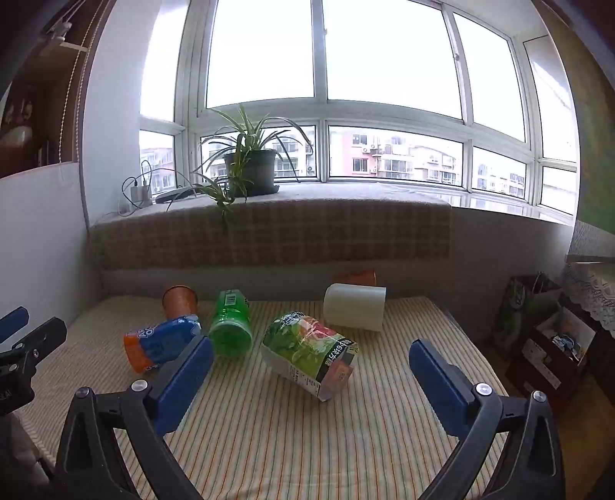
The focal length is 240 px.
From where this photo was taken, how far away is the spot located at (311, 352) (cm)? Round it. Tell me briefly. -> 24 cm.
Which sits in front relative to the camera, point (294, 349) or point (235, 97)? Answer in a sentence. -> Point (294, 349) is closer.
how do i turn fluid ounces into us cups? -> divide the fluid ounces by 8 to get us cups.
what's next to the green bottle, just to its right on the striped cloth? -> a colourful printed box
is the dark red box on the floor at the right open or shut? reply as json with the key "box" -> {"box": "open"}
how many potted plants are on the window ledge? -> there's one potted plant on the ledge.
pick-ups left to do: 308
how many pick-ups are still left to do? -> 308 pick-ups
